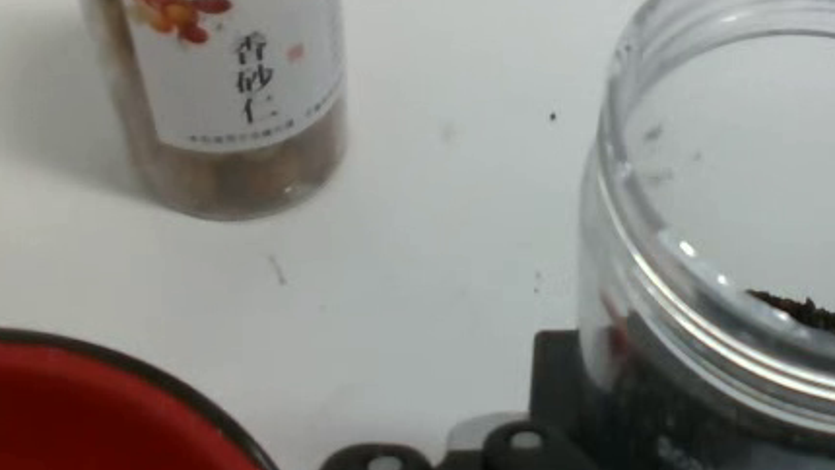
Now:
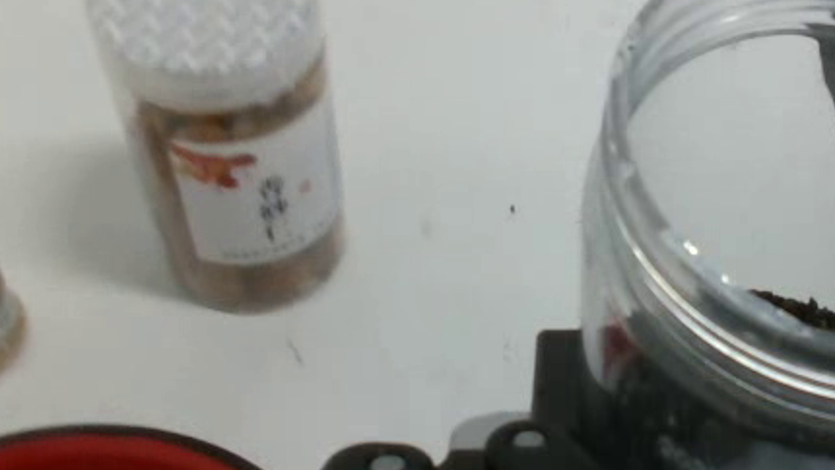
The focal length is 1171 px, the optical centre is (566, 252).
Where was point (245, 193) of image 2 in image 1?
[217, 52]
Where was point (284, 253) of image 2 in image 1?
[267, 141]
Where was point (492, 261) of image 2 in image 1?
[524, 177]
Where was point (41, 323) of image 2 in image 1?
out of view
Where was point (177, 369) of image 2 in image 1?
[129, 281]
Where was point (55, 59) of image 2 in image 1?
out of view
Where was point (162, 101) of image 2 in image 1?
out of view
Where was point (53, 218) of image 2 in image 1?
out of view
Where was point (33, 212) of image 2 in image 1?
out of view
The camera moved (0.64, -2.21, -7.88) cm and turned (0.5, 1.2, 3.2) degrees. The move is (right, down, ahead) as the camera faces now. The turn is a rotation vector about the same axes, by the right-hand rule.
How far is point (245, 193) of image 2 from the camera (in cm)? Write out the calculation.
Match in image 1: (217, 52)
Lens distortion: small
Corrected for the turn = (217, 52) rotated by (-0.5, -1.2, -3.2) degrees = (180, 82)
Parallax in y = 82 - 193 = -111 px
Pixels from centre = 82 - 252 = -170 px
Depth = (focal length × move down - pixels from centre × move ahead) / parallax = (1171 × (-2.21) - (-170) × (-7.88)) / (-111) = (-2587.91 - 1339.6) / (-111) = -3927.51 / (-111) = 35.4 cm
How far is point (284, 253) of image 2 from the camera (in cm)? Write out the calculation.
Match in image 1: (267, 141)
Lens distortion: small
Corrected for the turn = (267, 141) rotated by (-0.5, -1.2, -3.2) degrees = (235, 168)
Parallax in y = 168 - 253 = -85 px
Pixels from centre = 168 - 252 = -84 px
Depth = (focal length × move down - pixels from centre × move ahead) / parallax = (1171 × (-2.21) - (-84) × (-7.88)) / (-85) = (-2587.91 - 661.92) / (-85) = -3249.83 / (-85) = 38.2 cm
